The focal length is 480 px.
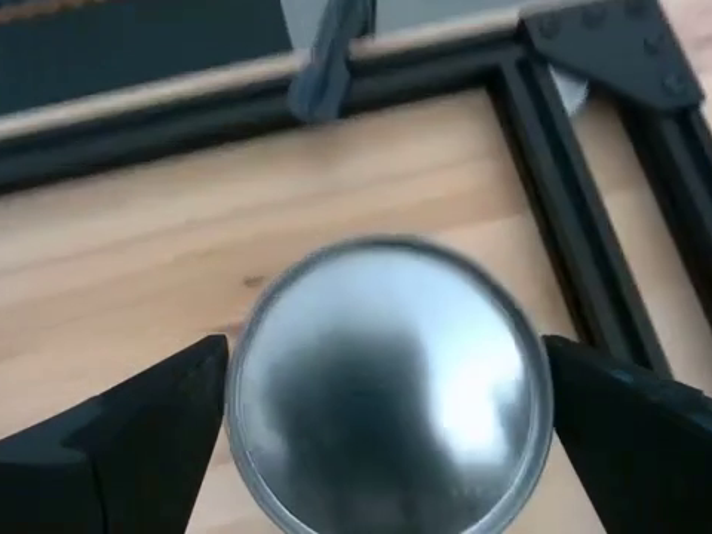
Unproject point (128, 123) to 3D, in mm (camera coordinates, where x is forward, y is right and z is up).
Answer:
(223, -107, 67)

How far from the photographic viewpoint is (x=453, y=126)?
0.234 m

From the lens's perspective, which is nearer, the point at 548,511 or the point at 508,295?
the point at 508,295

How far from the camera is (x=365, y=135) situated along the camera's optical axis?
0.233 m

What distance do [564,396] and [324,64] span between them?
174 millimetres

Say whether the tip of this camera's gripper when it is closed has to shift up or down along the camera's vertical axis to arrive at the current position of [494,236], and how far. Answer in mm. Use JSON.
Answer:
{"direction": "up", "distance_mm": 33}

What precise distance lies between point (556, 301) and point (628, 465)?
0.459 feet

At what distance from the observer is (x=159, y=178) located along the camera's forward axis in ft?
0.741

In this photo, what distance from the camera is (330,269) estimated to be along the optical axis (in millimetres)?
108

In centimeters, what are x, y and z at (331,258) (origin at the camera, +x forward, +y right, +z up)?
(10.9, -0.6, 0.2)

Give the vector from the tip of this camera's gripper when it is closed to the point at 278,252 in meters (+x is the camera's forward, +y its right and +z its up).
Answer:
(0.107, -0.043, 0.026)

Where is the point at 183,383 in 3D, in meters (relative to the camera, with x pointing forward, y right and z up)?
(0.080, -0.029, -0.020)

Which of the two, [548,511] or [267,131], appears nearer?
[548,511]

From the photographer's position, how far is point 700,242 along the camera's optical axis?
208 millimetres

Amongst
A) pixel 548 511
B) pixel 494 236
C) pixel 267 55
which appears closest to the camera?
pixel 548 511

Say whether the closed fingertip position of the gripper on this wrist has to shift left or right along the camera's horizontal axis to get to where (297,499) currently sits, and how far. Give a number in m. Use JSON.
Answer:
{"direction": "left", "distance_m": 0.020}

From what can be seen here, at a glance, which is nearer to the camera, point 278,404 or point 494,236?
point 278,404

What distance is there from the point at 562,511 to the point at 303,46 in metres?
0.241

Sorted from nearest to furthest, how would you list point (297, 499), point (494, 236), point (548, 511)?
point (297, 499)
point (548, 511)
point (494, 236)

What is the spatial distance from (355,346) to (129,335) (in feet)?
0.465

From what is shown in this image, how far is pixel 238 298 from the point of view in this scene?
0.691 feet

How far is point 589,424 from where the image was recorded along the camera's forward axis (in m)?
0.089

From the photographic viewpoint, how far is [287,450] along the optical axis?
0.098 metres

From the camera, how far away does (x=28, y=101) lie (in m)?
0.236

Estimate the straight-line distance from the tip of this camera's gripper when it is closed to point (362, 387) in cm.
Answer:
1.2

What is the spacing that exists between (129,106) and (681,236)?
25.6cm

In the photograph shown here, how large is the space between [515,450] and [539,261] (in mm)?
134
